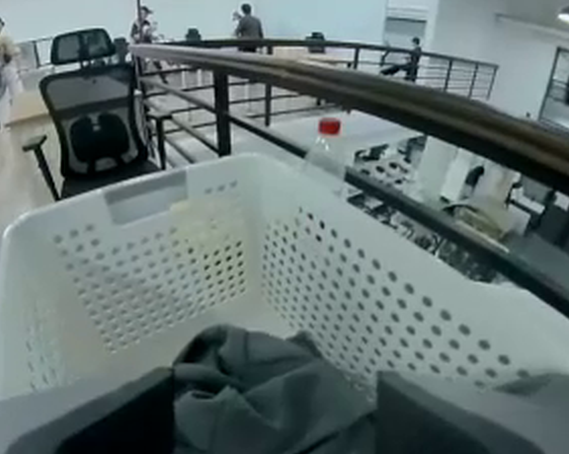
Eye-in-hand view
What distance is the spot at [241, 193] from the camera at? Answer in a sentence.
Answer: Its depth is about 32.8 cm.
How long would a straight line from the spot at [116, 319] to the spot at [351, 341] be? Answer in a sentence.
Answer: I get 24.8 cm.
Which object, the spot at [456, 367] or the spot at [351, 341], has more distance to the camera? Answer in a sentence.
Answer: The spot at [351, 341] is further away.
What's the camera's distance to the spot at [144, 315]? Tell me briefly.
Answer: Around 32.2 cm.
what depth is the spot at [116, 88] at
Tell me briefly.
Answer: About 148.3 cm.
What depth would a depth sensor at the camera report for the spot at [116, 319]? Tell me briefly.
Answer: Roughly 30.1 cm.
Is it more than 50 cm from the camera to the spot at [144, 225]?
Answer: Nope
